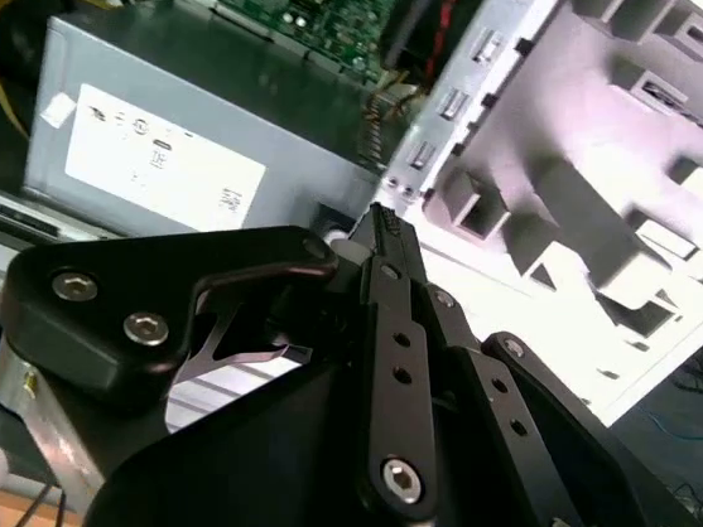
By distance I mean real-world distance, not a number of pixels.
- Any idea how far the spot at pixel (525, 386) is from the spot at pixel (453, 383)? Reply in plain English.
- Straight-line distance, the spot at pixel (525, 386) to the spot at pixel (453, 383): 2.2 cm.
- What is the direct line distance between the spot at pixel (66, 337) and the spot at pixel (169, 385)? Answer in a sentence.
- The real-world distance between the spot at pixel (66, 337) and the spot at pixel (169, 385) is approximately 1.6 cm.
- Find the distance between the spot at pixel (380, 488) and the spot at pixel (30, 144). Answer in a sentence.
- The real-world distance between the spot at pixel (380, 488) and the spot at pixel (30, 144) is approximately 22.0 cm.
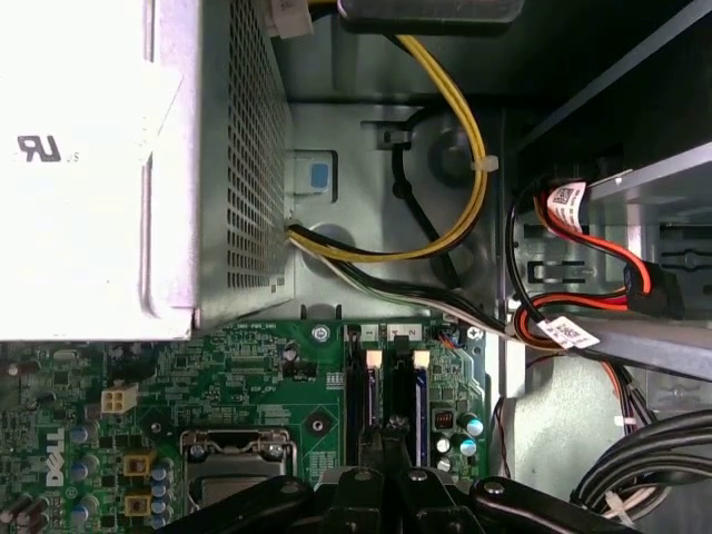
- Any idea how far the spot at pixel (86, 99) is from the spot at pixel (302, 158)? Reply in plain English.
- Straight-line distance, the spot at pixel (86, 99) to the spot at pixel (302, 158): 15.8 cm.
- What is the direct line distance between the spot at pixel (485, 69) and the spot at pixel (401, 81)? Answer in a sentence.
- The real-world distance between the spot at pixel (485, 69) and the spot at pixel (401, 81) is approximately 3.7 cm.
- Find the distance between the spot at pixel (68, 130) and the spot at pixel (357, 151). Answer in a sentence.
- The real-world distance between the spot at pixel (68, 130) and the spot at pixel (357, 151) is approximately 16.7 cm.
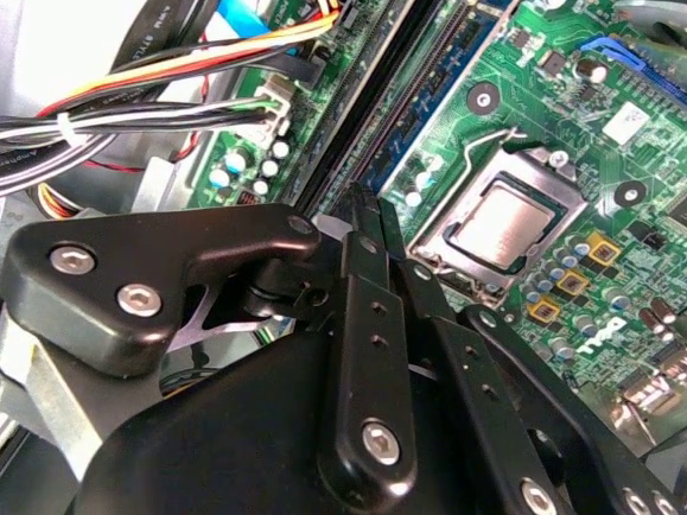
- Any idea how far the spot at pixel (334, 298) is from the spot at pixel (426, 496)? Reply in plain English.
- Straight-line distance, the spot at pixel (334, 298) to the spot at pixel (426, 496): 4.5 cm.
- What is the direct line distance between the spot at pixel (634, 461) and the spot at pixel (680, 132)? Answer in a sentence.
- The real-world distance between the spot at pixel (634, 461) and the spot at pixel (680, 132) is approximately 13.9 cm.
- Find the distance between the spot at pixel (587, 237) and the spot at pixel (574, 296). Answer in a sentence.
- The real-world distance between the spot at pixel (587, 237) and the spot at pixel (574, 296) is approximately 3.2 cm.
